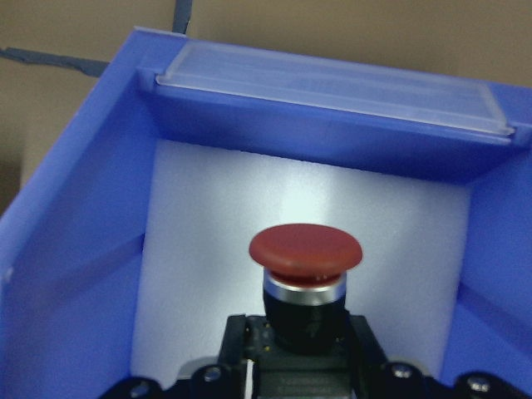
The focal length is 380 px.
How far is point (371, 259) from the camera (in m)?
0.21
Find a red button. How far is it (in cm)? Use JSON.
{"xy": [302, 253], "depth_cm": 13.1}
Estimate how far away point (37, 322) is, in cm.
12.3
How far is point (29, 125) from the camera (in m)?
0.24
